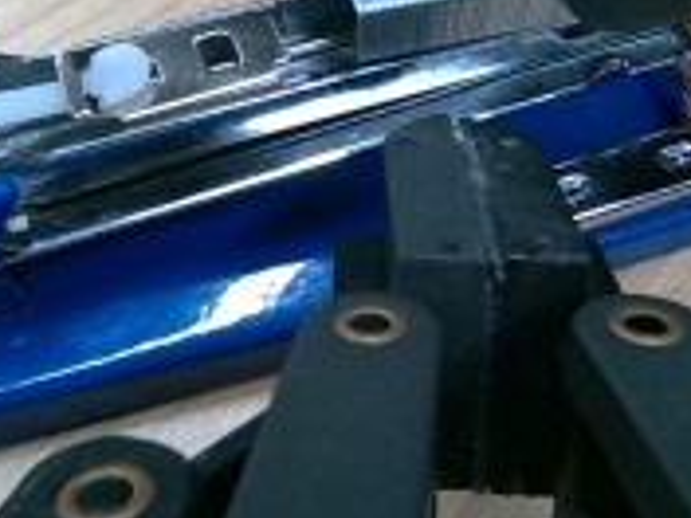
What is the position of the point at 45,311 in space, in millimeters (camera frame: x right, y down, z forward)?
(-36, 6, 103)

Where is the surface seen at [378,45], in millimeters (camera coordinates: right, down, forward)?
(4, -25, 99)

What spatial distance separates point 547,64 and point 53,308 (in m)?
0.07

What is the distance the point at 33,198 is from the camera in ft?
0.32

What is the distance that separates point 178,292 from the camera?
0.348ft

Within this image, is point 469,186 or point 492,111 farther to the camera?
point 492,111

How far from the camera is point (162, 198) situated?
101 millimetres

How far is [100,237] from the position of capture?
101 mm

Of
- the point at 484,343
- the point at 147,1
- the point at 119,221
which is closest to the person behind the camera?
the point at 484,343

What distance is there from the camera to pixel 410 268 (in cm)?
6.7

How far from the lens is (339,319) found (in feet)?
0.22

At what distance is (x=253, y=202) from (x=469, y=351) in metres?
0.04

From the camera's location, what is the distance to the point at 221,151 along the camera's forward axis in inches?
3.96

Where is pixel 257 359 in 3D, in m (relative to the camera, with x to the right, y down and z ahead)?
(-0.011, 0.012, 0.108)

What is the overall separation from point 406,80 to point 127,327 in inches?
1.77

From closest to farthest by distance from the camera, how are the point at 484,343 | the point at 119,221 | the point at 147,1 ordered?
the point at 484,343 → the point at 119,221 → the point at 147,1

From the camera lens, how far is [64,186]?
97mm

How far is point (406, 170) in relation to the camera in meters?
0.08

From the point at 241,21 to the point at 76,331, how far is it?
4.2cm

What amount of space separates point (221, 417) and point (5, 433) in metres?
0.03

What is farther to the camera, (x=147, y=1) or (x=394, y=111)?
(x=147, y=1)

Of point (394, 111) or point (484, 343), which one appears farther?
point (394, 111)
